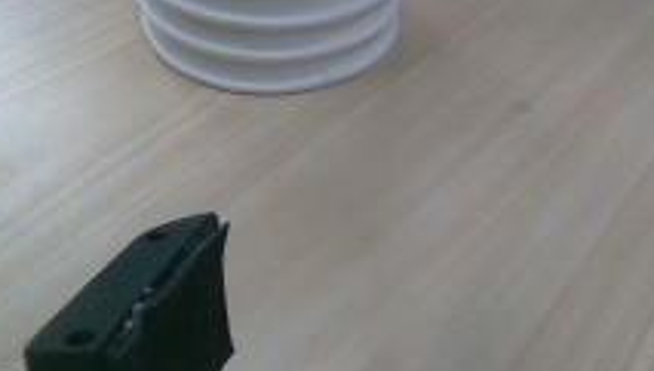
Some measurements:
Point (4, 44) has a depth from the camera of 22.2 cm.
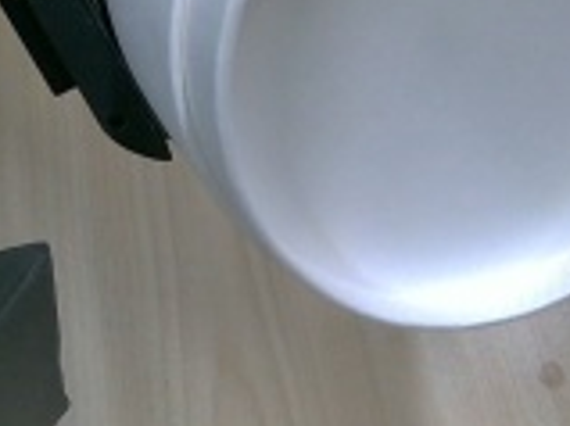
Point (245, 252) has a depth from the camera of 21.6 cm.
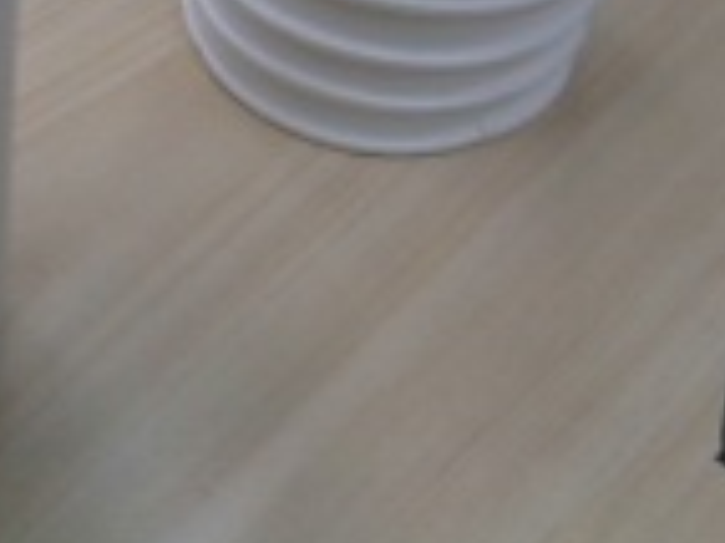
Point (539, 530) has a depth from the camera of 18.0 cm.
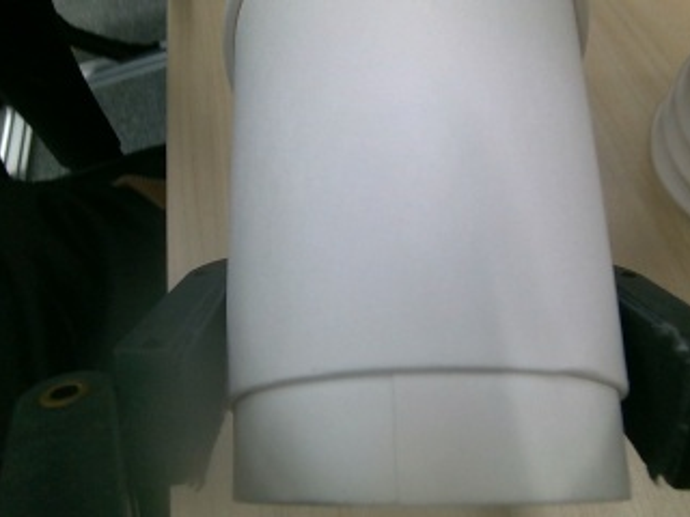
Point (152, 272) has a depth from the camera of 26.8 cm.
